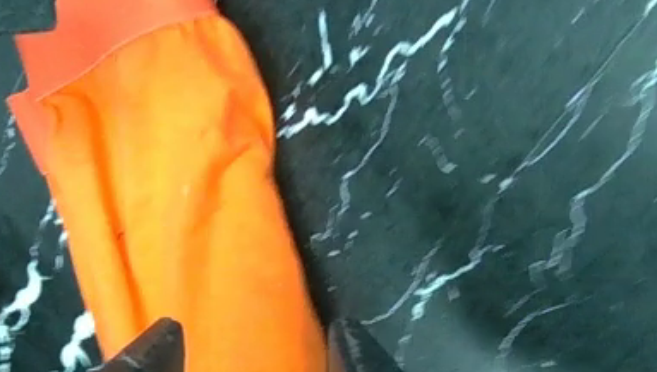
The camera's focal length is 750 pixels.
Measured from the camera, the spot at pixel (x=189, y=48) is 23.9 cm away.
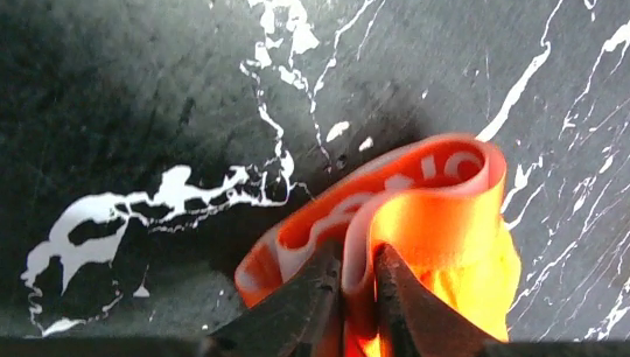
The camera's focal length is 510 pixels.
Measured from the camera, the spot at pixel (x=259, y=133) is 12.5 cm away.
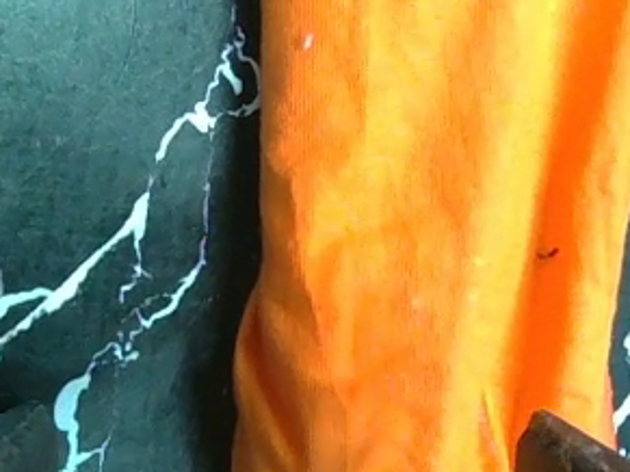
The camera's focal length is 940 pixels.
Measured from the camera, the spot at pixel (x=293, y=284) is 15.5 cm away.
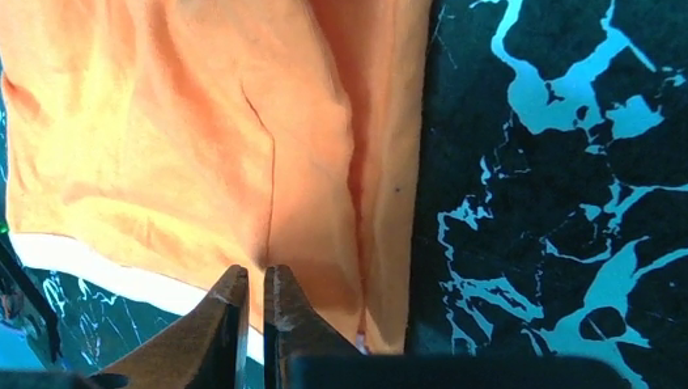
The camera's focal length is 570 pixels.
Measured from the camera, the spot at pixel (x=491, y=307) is 13.0 cm away.
